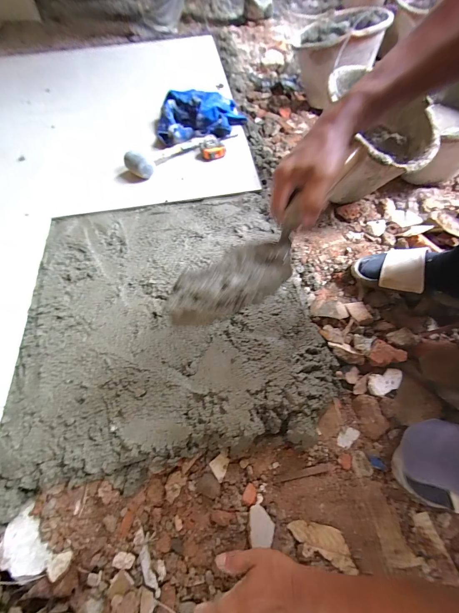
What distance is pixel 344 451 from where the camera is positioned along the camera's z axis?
1.515 feet

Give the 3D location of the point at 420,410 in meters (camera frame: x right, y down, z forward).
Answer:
(0.345, 0.188, 0.461)

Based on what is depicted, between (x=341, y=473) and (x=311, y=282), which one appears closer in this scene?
(x=341, y=473)

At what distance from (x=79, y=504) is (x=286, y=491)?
14.02 inches

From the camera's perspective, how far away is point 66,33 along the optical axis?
1.65 m

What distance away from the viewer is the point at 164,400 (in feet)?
1.57

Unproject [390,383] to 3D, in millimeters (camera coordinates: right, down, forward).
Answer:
(316, 152, 501)

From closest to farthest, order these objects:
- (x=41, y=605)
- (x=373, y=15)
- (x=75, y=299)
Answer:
(x=41, y=605)
(x=75, y=299)
(x=373, y=15)

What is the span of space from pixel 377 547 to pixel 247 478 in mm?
218

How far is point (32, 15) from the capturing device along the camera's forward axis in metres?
1.62

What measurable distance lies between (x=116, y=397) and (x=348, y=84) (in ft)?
2.87

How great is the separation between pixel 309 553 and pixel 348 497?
105 mm

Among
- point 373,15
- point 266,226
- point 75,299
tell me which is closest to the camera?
point 75,299

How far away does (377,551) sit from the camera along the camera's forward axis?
396mm

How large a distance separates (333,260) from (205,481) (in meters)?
0.55

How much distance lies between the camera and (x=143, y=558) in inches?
15.65

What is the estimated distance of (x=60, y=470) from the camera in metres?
0.43

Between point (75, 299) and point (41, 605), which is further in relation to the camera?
point (75, 299)

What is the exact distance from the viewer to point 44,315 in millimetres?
567

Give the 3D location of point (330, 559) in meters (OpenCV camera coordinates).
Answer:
(0.154, 0.388, 0.391)

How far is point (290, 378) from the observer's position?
48.0 centimetres

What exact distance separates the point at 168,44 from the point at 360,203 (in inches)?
56.98

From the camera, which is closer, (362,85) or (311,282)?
(362,85)
